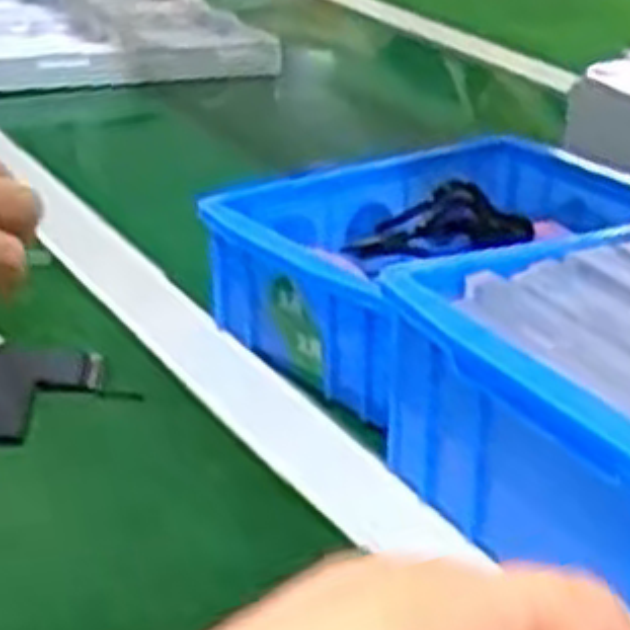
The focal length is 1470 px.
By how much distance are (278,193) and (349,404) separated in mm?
130

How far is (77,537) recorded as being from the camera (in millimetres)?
509

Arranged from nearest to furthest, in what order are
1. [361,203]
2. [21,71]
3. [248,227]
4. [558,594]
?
[558,594] < [248,227] < [361,203] < [21,71]

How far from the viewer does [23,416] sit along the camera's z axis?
1.964 feet

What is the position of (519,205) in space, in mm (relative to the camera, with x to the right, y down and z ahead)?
(104, -56, 753)

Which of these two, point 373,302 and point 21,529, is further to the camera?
point 373,302

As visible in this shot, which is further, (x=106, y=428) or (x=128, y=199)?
(x=128, y=199)

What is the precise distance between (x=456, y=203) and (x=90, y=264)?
0.653 feet

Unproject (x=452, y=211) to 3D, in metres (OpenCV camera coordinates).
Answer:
(0.067, -0.050, 0.716)

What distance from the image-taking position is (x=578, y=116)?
0.86 metres

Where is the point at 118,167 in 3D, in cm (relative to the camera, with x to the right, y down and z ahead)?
(-15.6, -11.8, 116.3)

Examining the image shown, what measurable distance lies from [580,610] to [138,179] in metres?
0.94

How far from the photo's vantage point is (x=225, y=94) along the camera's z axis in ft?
3.71

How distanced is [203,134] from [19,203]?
55.5cm

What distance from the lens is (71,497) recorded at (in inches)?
20.76

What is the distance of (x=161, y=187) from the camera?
1184 millimetres

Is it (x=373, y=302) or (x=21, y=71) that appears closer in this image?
(x=373, y=302)

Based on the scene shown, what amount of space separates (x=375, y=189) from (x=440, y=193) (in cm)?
3.4

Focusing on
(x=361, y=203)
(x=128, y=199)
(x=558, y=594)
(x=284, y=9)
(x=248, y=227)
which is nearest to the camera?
(x=558, y=594)

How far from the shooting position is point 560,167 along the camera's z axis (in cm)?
75.2

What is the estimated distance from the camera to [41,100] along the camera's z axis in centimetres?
108.0

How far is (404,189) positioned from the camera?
726 mm

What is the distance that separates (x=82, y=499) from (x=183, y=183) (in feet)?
2.23
